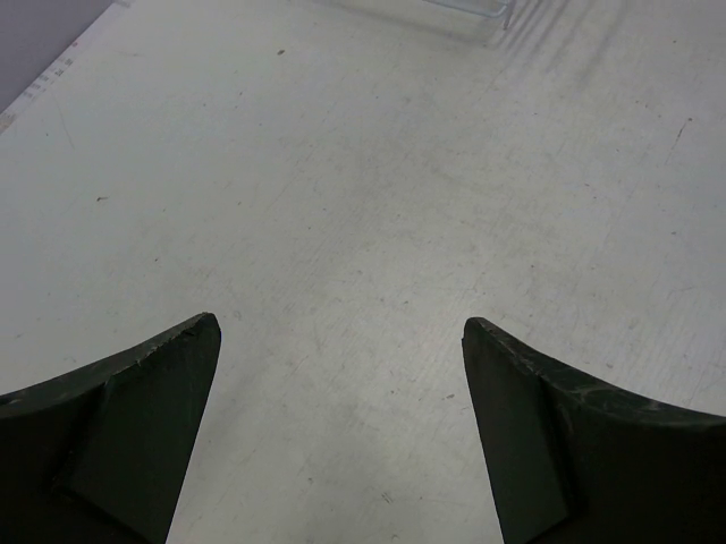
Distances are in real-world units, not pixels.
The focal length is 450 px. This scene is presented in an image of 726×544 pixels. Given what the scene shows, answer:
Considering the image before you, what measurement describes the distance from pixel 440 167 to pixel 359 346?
0.470 ft

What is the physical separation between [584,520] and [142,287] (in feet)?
1.080

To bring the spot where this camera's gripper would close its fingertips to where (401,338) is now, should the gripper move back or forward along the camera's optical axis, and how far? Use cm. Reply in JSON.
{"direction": "forward", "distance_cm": 13.0}

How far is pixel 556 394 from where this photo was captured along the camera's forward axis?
0.081m

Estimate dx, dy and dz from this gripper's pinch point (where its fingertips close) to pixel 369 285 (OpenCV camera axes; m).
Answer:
(0.015, -0.011, 0.149)

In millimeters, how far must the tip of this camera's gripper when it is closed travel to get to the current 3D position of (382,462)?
138

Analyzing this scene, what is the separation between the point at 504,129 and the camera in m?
0.325

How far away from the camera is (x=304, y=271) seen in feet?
1.022

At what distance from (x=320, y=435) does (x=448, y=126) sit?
9.41 inches

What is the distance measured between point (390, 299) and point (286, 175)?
135 mm

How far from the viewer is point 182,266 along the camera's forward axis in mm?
334

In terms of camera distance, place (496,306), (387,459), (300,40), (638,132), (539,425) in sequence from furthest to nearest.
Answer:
(300,40)
(638,132)
(496,306)
(387,459)
(539,425)

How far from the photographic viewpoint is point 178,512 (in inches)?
10.39

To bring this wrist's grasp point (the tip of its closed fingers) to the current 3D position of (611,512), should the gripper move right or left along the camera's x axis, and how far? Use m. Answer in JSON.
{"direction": "right", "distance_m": 0.044}

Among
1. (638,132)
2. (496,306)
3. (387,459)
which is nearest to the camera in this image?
(387,459)

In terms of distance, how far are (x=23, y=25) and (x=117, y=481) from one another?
1.850ft

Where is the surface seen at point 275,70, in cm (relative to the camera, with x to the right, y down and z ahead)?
(-7.1, -18.5, 39.9)

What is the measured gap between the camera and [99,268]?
0.349 metres

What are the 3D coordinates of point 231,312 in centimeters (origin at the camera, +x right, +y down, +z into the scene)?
(-8.5, 2.5, 31.0)

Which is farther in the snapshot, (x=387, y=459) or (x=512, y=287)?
(x=512, y=287)

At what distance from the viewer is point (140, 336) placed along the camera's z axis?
0.317m

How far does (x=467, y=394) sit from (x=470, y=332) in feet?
0.431

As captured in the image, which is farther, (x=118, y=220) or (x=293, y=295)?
(x=118, y=220)

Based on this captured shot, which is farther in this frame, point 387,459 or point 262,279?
point 262,279

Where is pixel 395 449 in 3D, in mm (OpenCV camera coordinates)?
(23, 99, 254)

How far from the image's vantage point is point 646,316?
255 mm

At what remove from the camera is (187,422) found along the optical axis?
12.3cm
